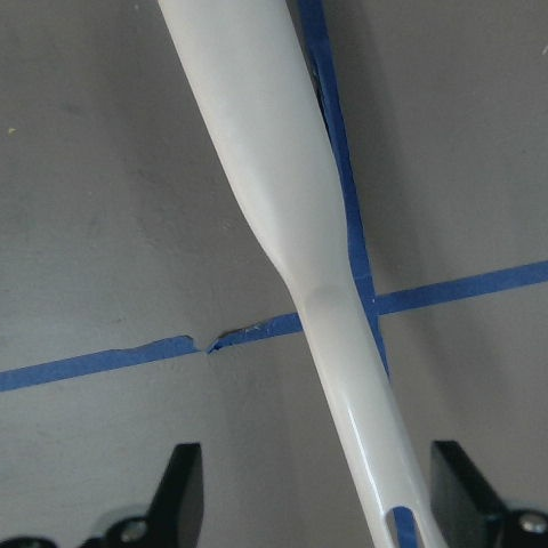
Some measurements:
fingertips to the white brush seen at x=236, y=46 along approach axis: 22 millimetres
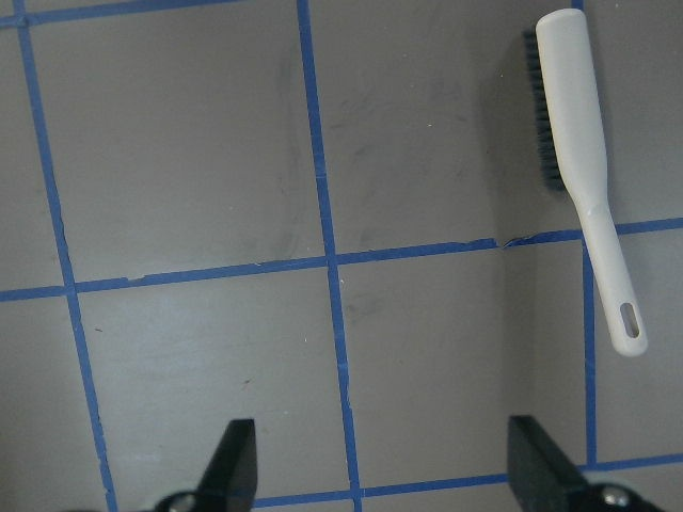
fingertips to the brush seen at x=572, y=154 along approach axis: 244 millimetres
